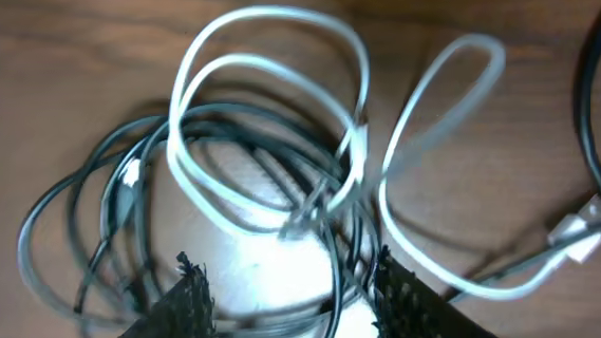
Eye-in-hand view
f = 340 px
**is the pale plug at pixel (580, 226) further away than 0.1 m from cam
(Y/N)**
Y

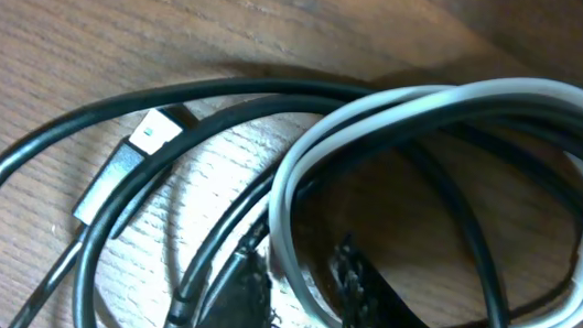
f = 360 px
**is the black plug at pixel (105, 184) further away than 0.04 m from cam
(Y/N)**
Y

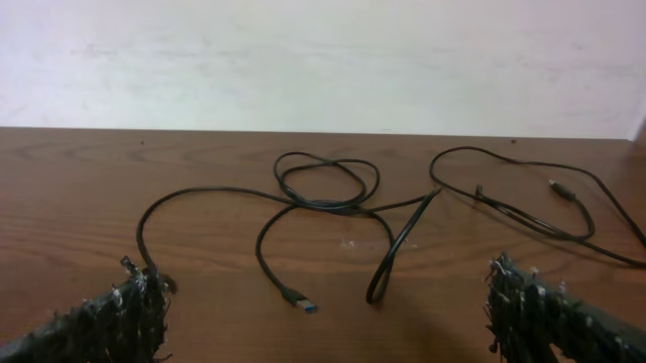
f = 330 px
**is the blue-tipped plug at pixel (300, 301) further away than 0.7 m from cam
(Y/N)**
N

